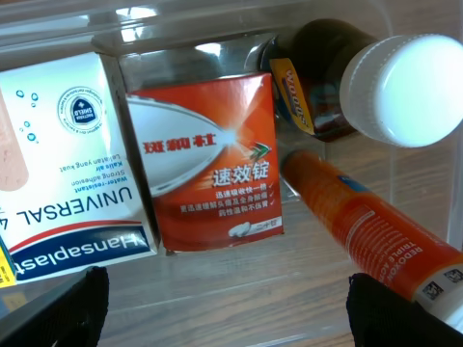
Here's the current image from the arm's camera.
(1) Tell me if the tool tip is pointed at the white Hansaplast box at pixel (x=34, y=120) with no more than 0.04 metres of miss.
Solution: no
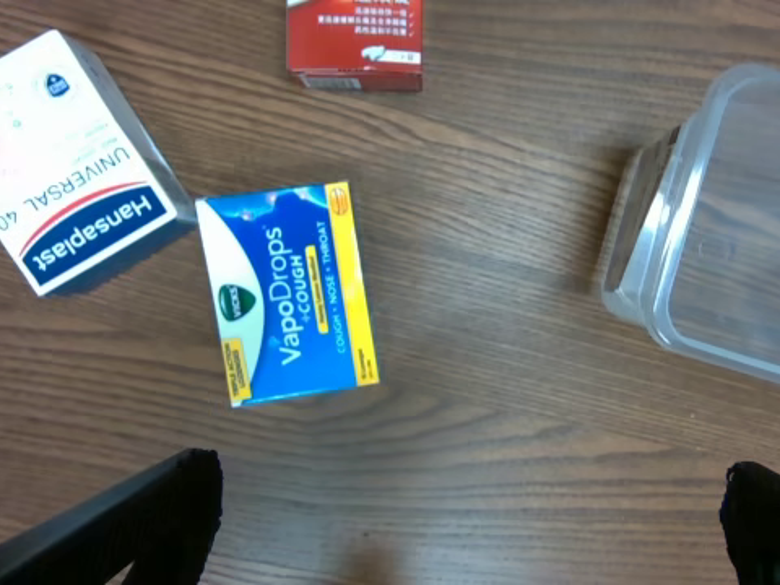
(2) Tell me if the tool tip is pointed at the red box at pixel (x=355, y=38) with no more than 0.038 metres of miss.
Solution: no
